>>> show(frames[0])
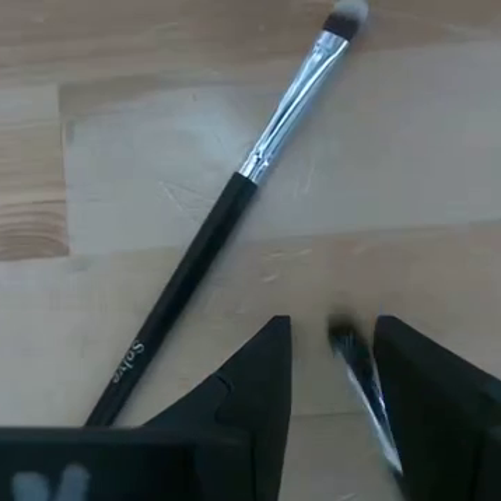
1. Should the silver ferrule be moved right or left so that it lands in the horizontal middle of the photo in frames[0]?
left
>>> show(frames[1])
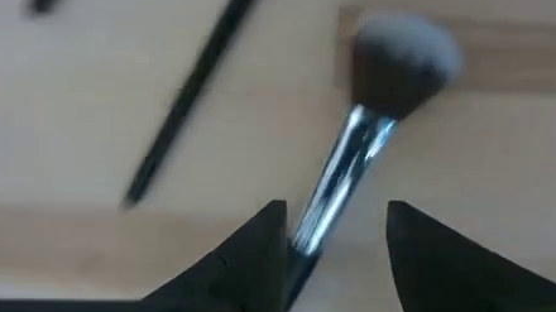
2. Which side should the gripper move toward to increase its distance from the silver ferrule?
left
